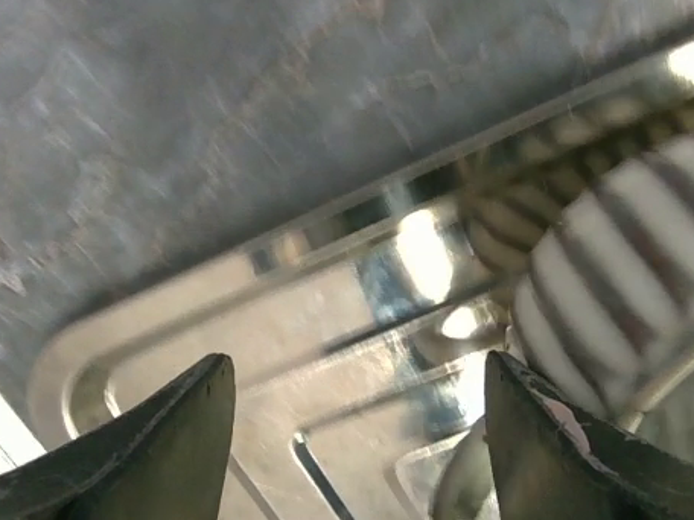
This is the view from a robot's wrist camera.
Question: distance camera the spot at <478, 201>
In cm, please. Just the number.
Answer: 16.8

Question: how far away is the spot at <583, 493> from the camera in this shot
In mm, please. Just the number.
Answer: 80

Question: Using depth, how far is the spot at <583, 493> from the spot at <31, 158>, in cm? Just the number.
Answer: 15.5

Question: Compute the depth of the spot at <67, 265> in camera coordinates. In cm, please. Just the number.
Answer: 18.4

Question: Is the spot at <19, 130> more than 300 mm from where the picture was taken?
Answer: no

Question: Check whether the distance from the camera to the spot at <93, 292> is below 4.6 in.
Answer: no

